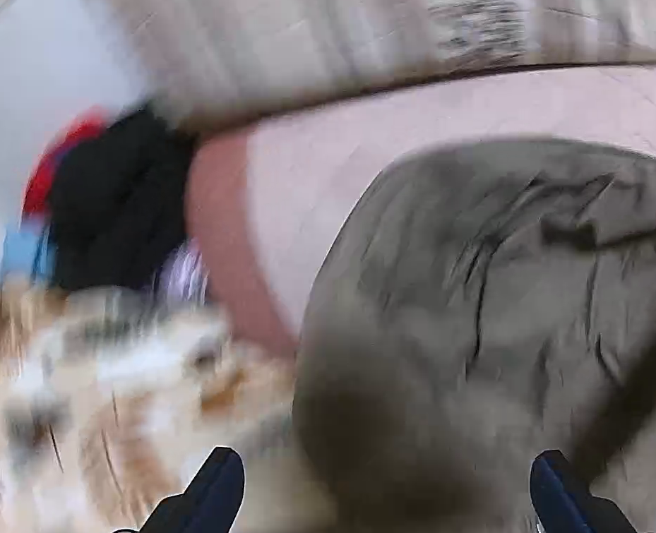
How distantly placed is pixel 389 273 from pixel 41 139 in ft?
2.575

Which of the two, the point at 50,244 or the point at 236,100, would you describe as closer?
the point at 236,100

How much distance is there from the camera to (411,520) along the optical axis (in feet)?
0.680

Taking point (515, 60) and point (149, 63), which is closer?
point (515, 60)

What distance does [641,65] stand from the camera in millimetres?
245

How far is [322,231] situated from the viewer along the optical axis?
1.103 feet

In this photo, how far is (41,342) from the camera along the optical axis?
1.664ft

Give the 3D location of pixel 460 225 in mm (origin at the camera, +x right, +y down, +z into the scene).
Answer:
(70, -23, 225)

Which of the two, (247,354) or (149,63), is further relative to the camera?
(247,354)

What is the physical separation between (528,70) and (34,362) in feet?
2.129

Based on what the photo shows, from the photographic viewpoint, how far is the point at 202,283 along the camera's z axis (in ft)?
1.559

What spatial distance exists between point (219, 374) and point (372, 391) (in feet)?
0.808

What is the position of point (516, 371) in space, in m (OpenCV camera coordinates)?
(0.122, 0.067, 0.257)

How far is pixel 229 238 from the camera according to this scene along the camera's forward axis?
1.248 ft

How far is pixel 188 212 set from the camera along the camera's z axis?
436 mm

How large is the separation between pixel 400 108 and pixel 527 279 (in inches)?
6.27

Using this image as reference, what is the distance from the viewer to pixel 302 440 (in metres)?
0.235

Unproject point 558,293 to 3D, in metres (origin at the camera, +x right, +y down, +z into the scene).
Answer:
(0.142, 0.013, 0.243)

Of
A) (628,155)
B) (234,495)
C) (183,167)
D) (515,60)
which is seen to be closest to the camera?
(234,495)

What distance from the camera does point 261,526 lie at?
0.271 m

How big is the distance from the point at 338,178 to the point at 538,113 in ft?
0.511

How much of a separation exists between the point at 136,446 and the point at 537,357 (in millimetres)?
367

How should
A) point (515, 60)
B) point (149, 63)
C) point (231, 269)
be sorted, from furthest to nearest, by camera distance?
point (231, 269) > point (149, 63) > point (515, 60)
